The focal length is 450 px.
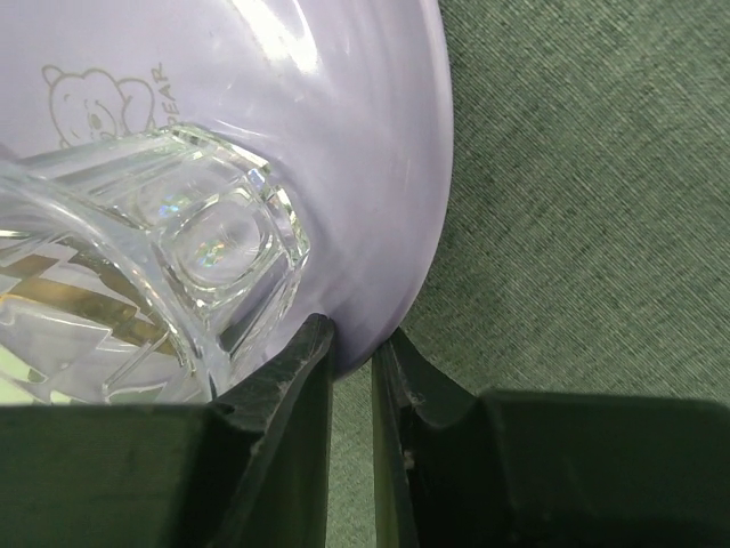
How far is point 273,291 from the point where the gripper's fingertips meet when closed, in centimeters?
3.8

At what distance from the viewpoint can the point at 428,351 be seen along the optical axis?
0.558 ft

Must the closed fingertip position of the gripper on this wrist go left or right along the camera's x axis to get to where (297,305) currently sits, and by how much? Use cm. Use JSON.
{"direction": "left", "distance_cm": 2.2}

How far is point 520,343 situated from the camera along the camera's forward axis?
0.525 ft

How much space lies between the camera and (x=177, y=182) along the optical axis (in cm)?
15.8

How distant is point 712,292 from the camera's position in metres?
0.138

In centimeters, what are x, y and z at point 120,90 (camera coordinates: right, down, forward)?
(-8.3, -6.4, 15.3)

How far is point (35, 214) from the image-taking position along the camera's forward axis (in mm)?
166

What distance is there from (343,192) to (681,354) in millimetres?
124

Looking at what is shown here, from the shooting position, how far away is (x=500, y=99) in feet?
0.454

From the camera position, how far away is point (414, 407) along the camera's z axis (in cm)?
7.5

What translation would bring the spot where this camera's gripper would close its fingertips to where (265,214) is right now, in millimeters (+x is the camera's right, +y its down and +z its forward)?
(-32, -40, 9)

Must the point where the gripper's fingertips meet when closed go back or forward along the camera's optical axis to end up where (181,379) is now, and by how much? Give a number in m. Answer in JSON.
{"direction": "forward", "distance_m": 0.030}

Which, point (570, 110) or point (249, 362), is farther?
point (249, 362)

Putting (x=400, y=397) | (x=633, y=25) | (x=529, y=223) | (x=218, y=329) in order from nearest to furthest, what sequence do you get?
(x=400, y=397) < (x=633, y=25) < (x=529, y=223) < (x=218, y=329)

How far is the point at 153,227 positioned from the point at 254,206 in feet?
0.127

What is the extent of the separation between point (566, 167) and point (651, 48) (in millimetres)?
37

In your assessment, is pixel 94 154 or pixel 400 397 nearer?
pixel 400 397

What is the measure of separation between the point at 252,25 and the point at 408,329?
0.377 ft

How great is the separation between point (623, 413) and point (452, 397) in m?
0.048

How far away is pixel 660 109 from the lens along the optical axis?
12.7 centimetres

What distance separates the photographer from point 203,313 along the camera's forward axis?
16.9 centimetres

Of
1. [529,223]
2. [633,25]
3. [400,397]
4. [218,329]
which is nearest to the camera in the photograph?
[400,397]

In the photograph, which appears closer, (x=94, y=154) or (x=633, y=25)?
(x=633, y=25)

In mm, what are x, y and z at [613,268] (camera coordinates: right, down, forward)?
(80, -2, 145)

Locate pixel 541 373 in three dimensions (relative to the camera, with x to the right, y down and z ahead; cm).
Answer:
(6.4, 3.5, 16.2)

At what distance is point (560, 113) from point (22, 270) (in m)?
0.200
